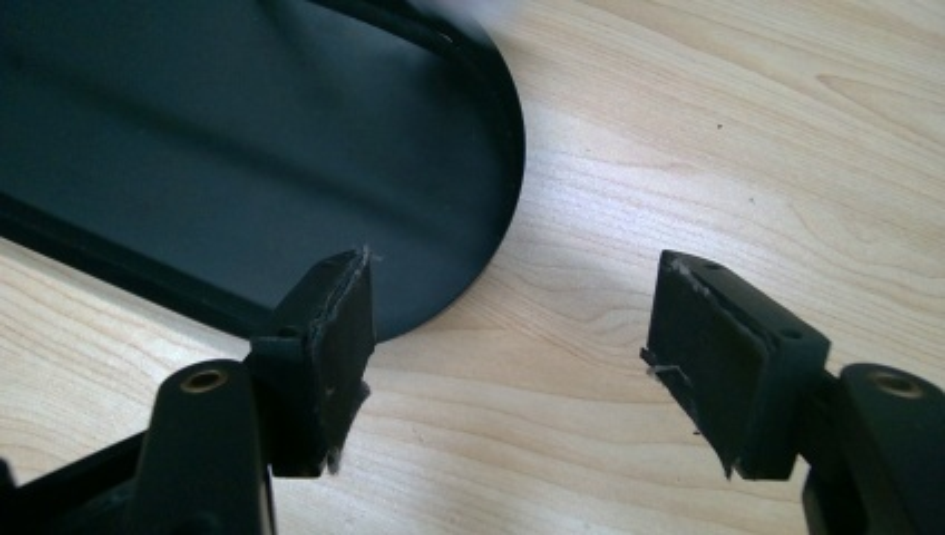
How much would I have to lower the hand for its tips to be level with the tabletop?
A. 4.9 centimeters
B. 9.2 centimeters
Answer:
B.
